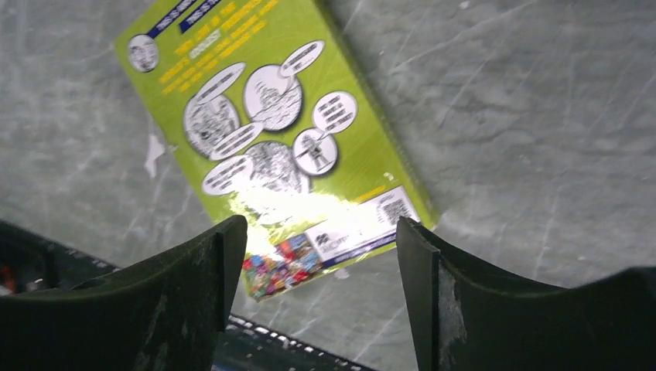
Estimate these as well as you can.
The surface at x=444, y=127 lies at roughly nineteen centimetres from the camera.
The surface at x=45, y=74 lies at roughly twenty-nine centimetres from the camera.
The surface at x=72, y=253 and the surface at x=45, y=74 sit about eighteen centimetres from each other.
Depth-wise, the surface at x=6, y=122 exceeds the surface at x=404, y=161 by thirteen centimetres.
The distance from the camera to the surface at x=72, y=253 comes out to thirty-four centimetres.
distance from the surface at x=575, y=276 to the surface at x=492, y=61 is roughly thirteen centimetres
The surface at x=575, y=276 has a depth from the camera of nineteen centimetres.
